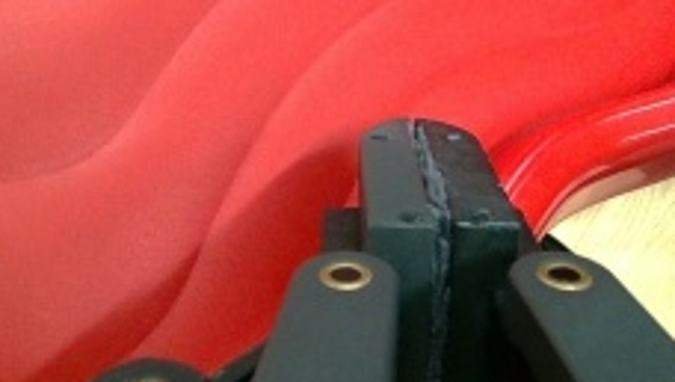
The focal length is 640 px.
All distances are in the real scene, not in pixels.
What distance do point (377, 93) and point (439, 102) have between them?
1.4 cm

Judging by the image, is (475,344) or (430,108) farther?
(430,108)

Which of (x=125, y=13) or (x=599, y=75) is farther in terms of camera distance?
(x=599, y=75)

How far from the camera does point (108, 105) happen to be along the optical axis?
0.311 feet

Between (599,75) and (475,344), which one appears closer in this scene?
(475,344)

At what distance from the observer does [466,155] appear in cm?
9.4

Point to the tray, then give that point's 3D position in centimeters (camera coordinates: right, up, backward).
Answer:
(90, 34), at (-3.7, 2.3, -9.5)

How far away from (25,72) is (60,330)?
0.036 metres

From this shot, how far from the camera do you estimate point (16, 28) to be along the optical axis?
90 mm

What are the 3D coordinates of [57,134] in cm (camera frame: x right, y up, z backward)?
(-3.9, 0.8, -9.0)

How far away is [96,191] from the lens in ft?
0.301

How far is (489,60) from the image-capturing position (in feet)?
0.437

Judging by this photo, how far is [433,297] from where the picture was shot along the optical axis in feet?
0.262

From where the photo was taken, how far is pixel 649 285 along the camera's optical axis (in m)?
0.473

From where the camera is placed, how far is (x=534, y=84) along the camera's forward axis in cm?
13.6

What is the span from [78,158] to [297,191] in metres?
0.033

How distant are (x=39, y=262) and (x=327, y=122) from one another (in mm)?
48

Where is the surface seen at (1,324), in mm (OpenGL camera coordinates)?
(-43, -17, -83)
